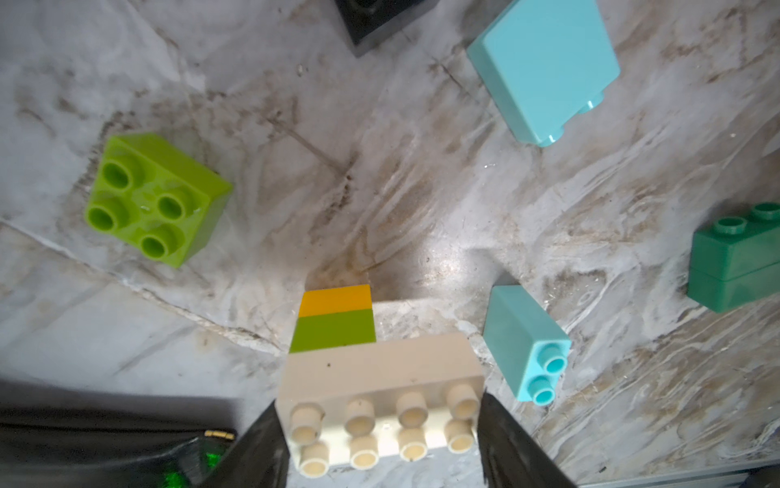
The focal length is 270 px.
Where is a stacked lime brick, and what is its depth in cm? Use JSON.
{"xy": [332, 330], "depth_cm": 10.4}
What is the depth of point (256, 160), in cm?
10.7
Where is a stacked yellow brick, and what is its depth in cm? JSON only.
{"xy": [335, 300], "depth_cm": 12.0}
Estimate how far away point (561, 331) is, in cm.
10.9
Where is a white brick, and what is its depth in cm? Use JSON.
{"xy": [380, 371], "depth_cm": 8.6}
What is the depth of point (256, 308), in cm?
13.4
